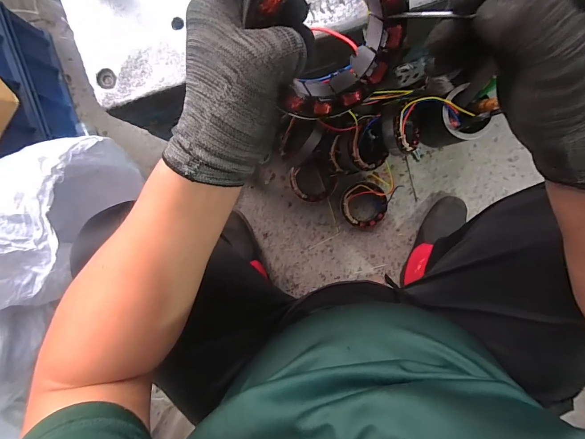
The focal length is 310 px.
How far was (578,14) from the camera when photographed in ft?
0.495

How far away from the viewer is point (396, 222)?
811 mm

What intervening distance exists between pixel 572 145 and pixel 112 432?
1.177ft

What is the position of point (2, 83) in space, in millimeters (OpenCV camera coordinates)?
(-437, -205, 470)

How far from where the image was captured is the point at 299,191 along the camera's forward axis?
762 mm

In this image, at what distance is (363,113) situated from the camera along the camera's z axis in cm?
67.9

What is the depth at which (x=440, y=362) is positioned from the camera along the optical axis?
29.8 cm

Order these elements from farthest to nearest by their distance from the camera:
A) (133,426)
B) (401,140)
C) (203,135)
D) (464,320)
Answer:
(401,140) > (464,320) > (133,426) > (203,135)

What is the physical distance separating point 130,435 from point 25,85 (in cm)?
73.5

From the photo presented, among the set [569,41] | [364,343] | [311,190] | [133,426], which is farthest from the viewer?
[311,190]

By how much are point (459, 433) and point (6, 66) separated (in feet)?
2.977

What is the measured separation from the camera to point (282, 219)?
0.809m

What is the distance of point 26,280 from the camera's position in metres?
0.462

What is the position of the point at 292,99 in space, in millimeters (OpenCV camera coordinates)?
(0, -92, 240)

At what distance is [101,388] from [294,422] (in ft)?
0.543

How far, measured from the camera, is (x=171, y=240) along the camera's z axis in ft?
0.799

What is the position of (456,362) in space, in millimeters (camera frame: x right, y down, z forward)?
(159, 139, 303)

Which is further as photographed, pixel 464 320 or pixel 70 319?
pixel 464 320

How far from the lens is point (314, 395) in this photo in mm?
279

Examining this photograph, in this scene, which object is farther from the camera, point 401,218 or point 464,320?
point 401,218

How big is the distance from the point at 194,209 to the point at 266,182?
1.859 feet

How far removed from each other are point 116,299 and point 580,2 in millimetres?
344
